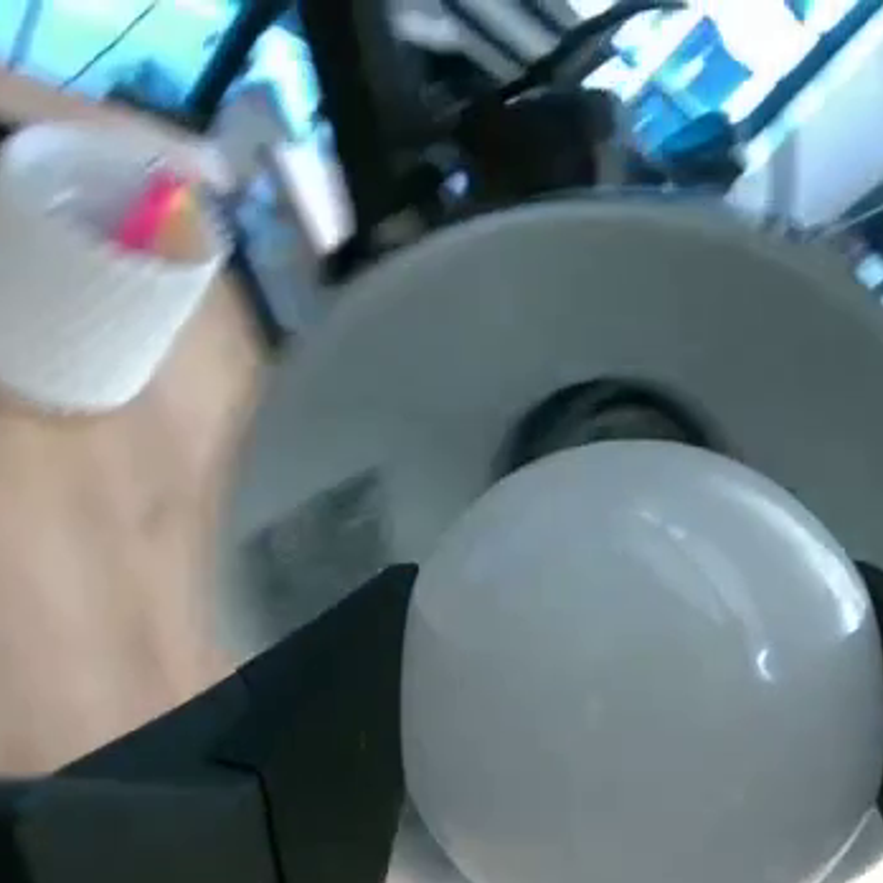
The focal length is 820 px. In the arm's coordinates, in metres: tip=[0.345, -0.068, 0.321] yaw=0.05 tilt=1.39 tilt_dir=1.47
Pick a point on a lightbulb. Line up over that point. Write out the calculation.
Lightbulb: pixel (635, 666)
Where the gripper would land: below the image
Error right in the image ≈ -0.011 m
Error up in the image ≈ -0.025 m, after correcting for the viewing angle (in raw pixels, the point is above the landing spot)
Image right, in the arm's axes = (cos(yaw), sin(yaw)) = (cos(0.05), sin(0.05)) = (0.999, 0.050)
Image up, in the arm's axes = (-sin(yaw), cos(yaw)) = (-0.050, 0.999)
Move = error right × image right + error up × image up = -0.011 × (0.999, 0.050) + (-0.025) × (-0.050, 0.999) = (-0.010, -0.026) m
Target = tip + move = (0.345, -0.068) + (-0.010, -0.026) = (0.335, -0.094) m
Length of the move = √((-0.010)² + (-0.026)²) = 0.028 m
Lined up before the move (within 0.02 m)? 0.028 ≥ 0.02, so no
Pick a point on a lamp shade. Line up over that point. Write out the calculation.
Lamp shade: pixel (615, 356)
Where the gripper would land: below the image
Error right in the image ≈ -0.002 m
Error up in the image ≈ 0.064 m
Image right, in the arm's axes = (cos(yaw), sin(yaw)) = (cos(0.05), sin(0.05)) = (0.999, 0.050)
Image up, in the arm's axes = (-sin(yaw), cos(yaw)) = (-0.050, 0.999)
Move = error right × image right + error up × image up = -0.002 × (0.999, 0.050) + 0.064 × (-0.050, 0.999) = (-0.005, 0.064) m
Target = tip + move = (0.345, -0.068) + (-0.005, 0.064) = (0.340, -0.004) m
Length of the move = √((-0.005)² + 0.064²) = 0.064 m
Lined up before the move (within 0.02 m)? 0.064 ≥ 0.02, so no
